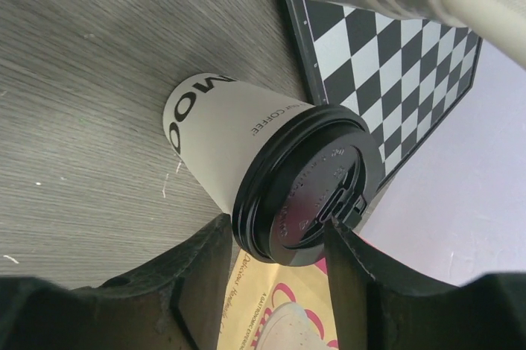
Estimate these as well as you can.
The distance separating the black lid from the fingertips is 3.1cm.
